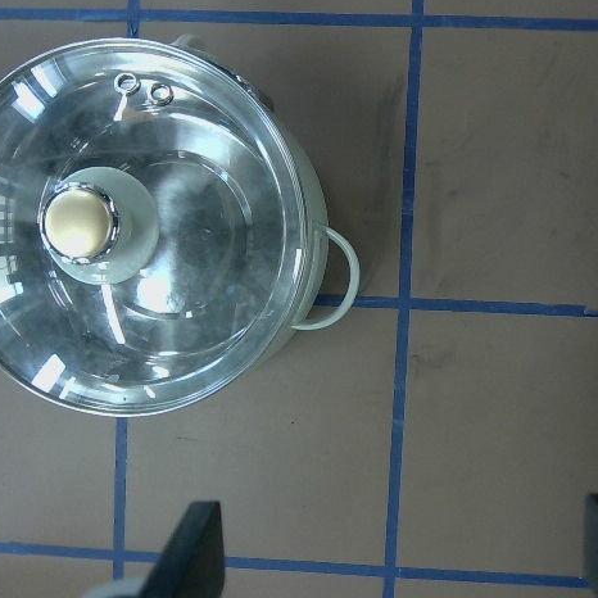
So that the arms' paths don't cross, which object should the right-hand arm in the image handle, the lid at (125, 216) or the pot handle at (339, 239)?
the pot handle
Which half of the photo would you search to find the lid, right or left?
left
